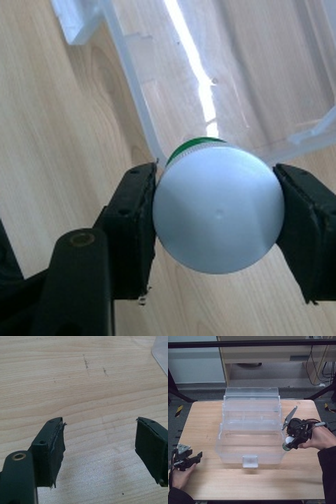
Query: Could you figure out which of the white bottle located at (219,213) and the spot at pixel (180,280) is farther away?
Options: the spot at pixel (180,280) | the white bottle located at (219,213)
Result: the spot at pixel (180,280)
Query: Estimate the camera's range to the spot at pixel (318,259).
Options: 71 millimetres | 40 millimetres | 124 millimetres
Result: 71 millimetres
Query: Range to the spot at pixel (50,18)?
Options: 280 millimetres | 499 millimetres
Result: 280 millimetres
Query: What's the depth to the spot at pixel (195,132)?
Options: 1330 millimetres | 283 millimetres | 613 millimetres
Result: 283 millimetres
